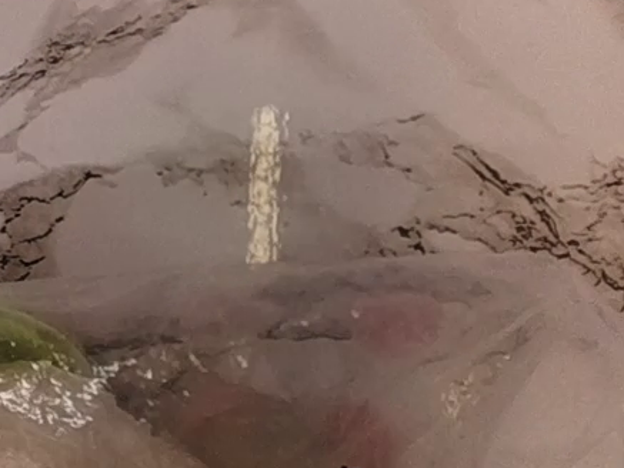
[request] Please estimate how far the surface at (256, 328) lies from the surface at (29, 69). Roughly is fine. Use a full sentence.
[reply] The straight-line distance between the surface at (256, 328) and the surface at (29, 69) is 11 cm.
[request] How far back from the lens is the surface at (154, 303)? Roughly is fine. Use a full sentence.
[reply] Looking through the camera, the surface at (154, 303) is about 13 cm away.
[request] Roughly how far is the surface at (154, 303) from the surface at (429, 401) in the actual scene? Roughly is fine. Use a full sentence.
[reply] The surface at (429, 401) lies at a distance from the surface at (154, 303) of about 8 cm.
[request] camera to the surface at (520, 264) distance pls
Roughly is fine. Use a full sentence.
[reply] The depth of the surface at (520, 264) is 13 cm.
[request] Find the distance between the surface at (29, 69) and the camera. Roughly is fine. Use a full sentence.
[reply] Looking through the camera, the surface at (29, 69) is about 14 cm away.
